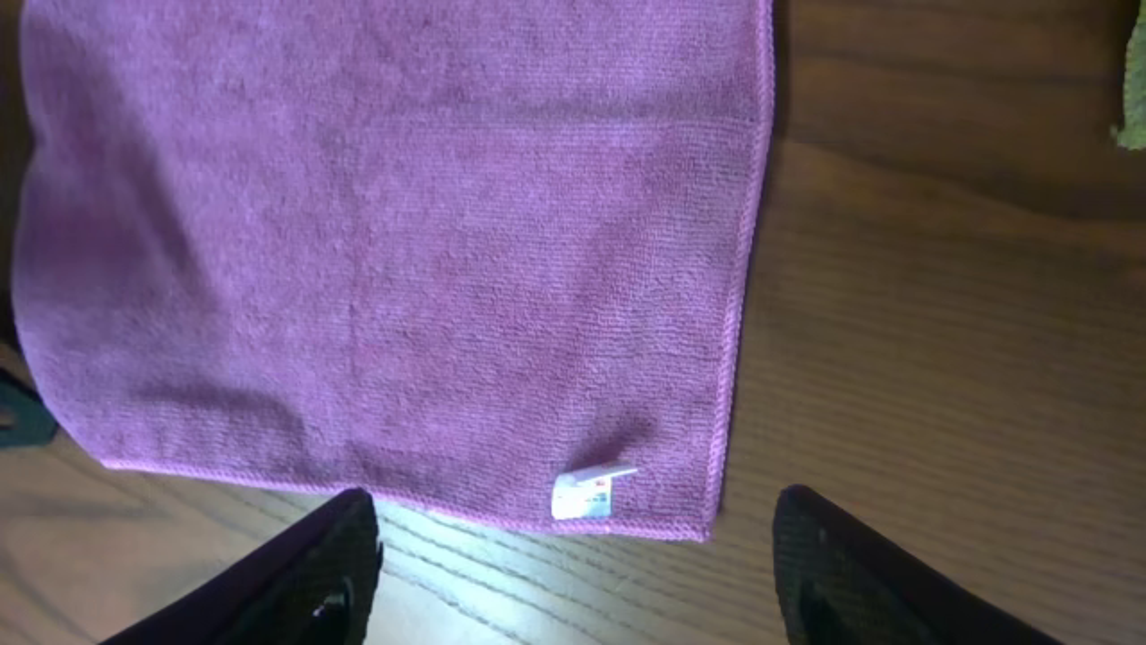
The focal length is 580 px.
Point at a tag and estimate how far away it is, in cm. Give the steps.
Position in the image: (582, 486)
Edge pixels: (592, 467), (595, 516)
Apparent size = √((595 − 592)² + (516 − 467)²) = 49 px
Actual size ≈ 1.7 cm
Distance = focal length × actual size ÷ apparent size = 580 × 1.7 ÷ 49 = 20.1 cm
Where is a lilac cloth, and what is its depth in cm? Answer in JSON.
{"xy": [384, 242], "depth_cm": 21.2}
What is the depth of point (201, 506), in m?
0.24
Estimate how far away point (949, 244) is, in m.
0.17
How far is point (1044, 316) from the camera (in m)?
0.17
